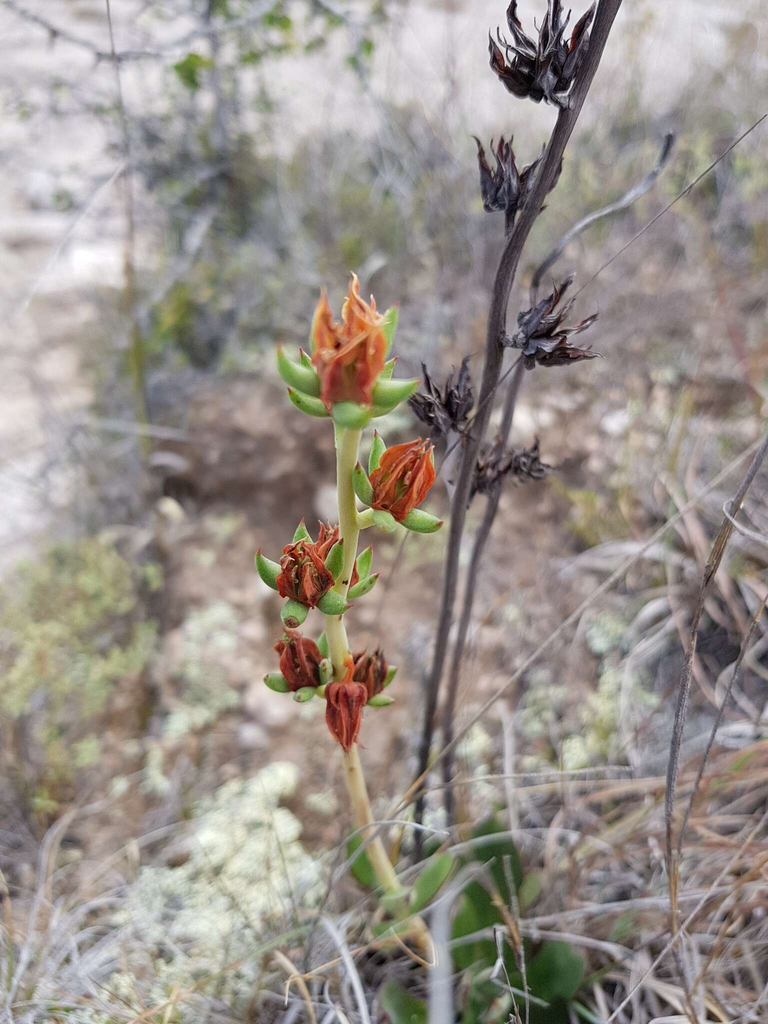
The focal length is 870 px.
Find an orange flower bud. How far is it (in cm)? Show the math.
Position in the image: (348, 348)
Opposite edges: (346, 400), (353, 273)
Apparent span = sqrt((353 - 346)**2 + (400 - 273)**2) = 127 px
True span ~ 1.6 cm
Distance = focal length * true span / apparent span = 870 * 1.6 / 127 = 11.0 cm
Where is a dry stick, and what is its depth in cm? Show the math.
Position in the image: (504, 435)
Opposite edges: (448, 814), (668, 138)
Apparent span = sqrt((668 - 448)**2 + (814 - 138)**2) = 711 px
True span ~ 13.3 cm
Distance = focal length * true span / apparent span = 870 * 13.3 / 711 = 16.3 cm
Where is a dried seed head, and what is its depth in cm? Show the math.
Position in the image: (550, 332)
Opposite edges: (531, 369), (572, 276)
Apparent span = sqrt((572 - 531)**2 + (369 - 276)**2) = 102 px
True span ~ 1.5 cm
Distance = focal length * true span / apparent span = 870 * 1.5 / 102 = 12.8 cm
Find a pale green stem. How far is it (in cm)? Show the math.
Position in the image: (342, 652)
Opposite edges: (338, 427), (387, 890)
Apparent span = sqrt((387 - 338)**2 + (890 - 427)**2) = 466 px
True span ~ 7.4 cm
Distance = focal length * true span / apparent span = 870 * 7.4 / 466 = 13.8 cm
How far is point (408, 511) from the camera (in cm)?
12.5
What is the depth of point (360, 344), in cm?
10.9
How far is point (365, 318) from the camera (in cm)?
11.1
